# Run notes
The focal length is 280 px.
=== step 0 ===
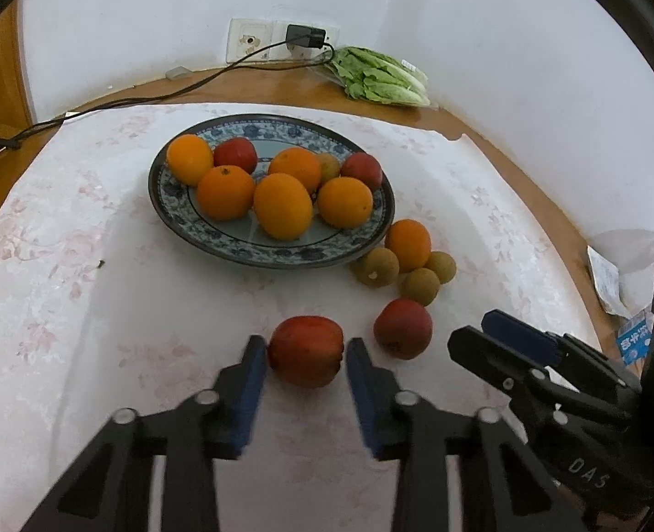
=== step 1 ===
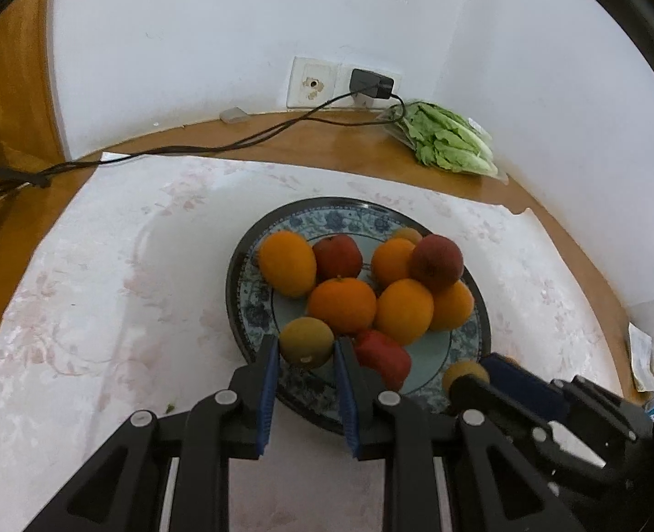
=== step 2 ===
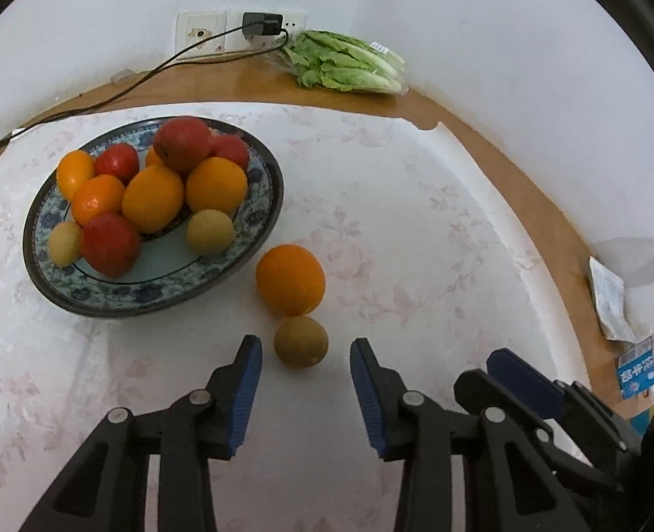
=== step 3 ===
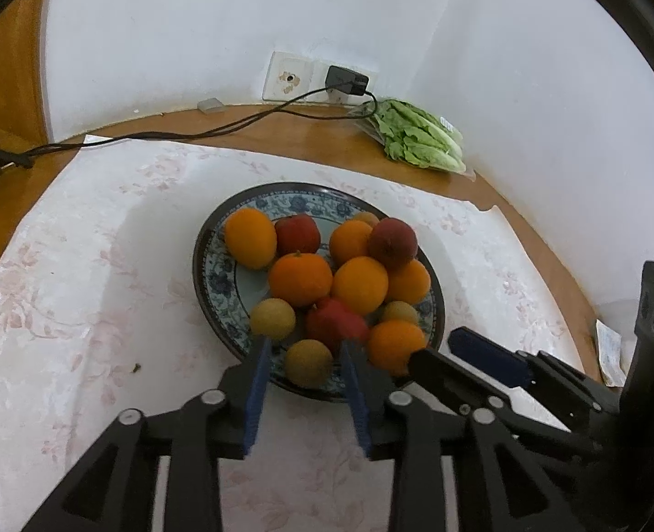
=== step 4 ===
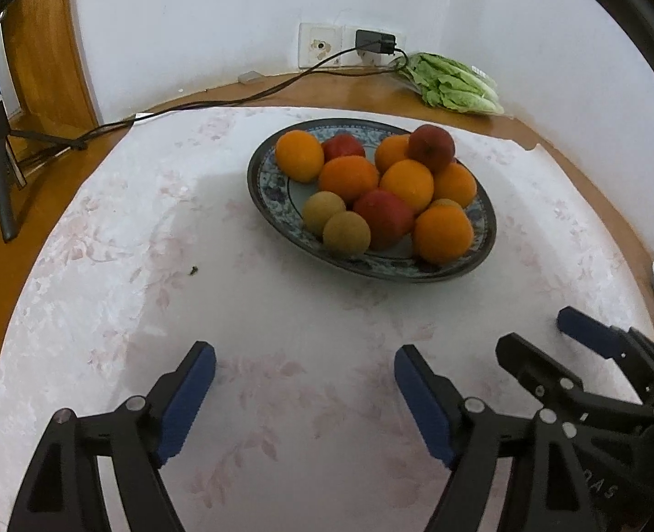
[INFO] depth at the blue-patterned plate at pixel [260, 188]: 0.166 m
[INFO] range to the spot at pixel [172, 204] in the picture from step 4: 0.171 m
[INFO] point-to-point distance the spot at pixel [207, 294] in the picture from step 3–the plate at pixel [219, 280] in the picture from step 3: 0.017 m
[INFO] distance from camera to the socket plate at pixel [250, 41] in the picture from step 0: 0.364 m
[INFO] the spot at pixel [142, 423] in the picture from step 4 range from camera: 0.057 m
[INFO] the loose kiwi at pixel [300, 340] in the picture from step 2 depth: 0.115 m
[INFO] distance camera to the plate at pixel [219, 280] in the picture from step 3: 0.156 m
